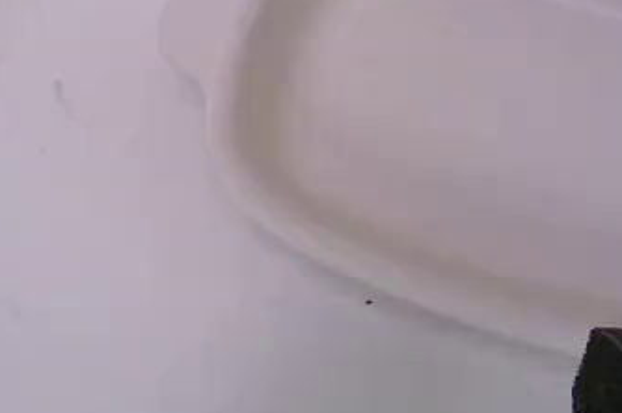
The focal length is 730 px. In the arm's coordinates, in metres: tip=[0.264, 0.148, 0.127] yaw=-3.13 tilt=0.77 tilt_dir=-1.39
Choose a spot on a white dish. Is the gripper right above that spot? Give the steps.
White dish: pixel (520, 99)
Where the gripper would land: (320, 351)
Error right in the picture ≈ 0.074 m
Error up in the picture ≈ 0.083 m
Picture right, in the arm's axes = (cos(yaw), sin(yaw)) = (cos(-3.13), sin(-3.13)) = (-1.000, -0.012)
Picture up, in the arm's axes = (-sin(yaw), cos(yaw)) = (0.012, -1.000)
Move = error right × picture right + error up × picture up = 0.074 × (-1.000, -0.012) + 0.083 × (0.012, -1.000) = (-0.073, -0.084) m
New position = tip + move = (0.264, 0.148) + (-0.073, -0.084) = (0.191, 0.064) m
Length of the move = √((-0.073)² + (-0.084)²) = 0.111 m
Lined up (within 0.02 m)? 0.111 ≥ 0.02, so no
